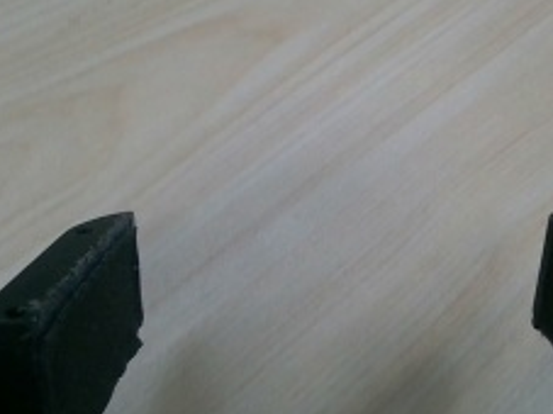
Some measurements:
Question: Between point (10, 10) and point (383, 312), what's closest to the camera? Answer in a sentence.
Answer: Point (10, 10) and point (383, 312) differ in depth, and the closer of them is point (383, 312).

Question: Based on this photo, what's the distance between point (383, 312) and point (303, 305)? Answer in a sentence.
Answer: Point (303, 305) lies at a distance from point (383, 312) of about 1.9 cm.

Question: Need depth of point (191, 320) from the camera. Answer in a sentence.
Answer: Point (191, 320) sits 12.5 cm from the camera.

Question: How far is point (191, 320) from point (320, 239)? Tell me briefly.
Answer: Straight-line distance, point (191, 320) to point (320, 239): 3.8 cm.

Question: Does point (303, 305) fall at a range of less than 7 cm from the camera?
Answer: No.

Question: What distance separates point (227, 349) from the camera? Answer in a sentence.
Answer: The picture puts point (227, 349) at a depth of 12.2 cm.

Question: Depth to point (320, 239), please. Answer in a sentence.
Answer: The distance between the lens and point (320, 239) is 13.5 cm.

